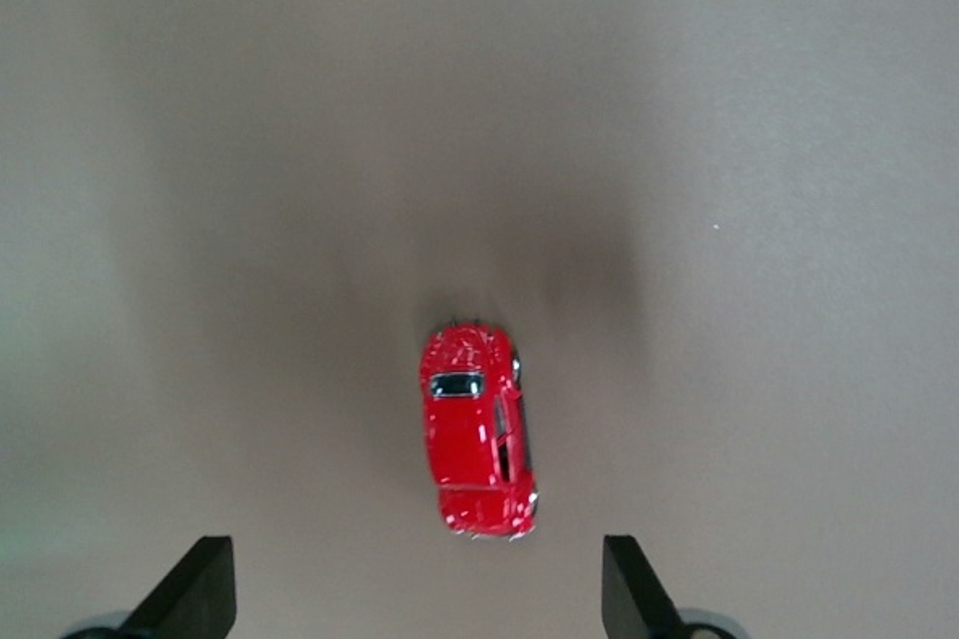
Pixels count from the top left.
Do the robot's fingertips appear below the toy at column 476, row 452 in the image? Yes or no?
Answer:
yes
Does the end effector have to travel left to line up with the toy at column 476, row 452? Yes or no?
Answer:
no
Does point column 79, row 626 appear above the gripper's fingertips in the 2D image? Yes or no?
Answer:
no
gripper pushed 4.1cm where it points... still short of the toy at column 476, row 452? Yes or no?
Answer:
yes
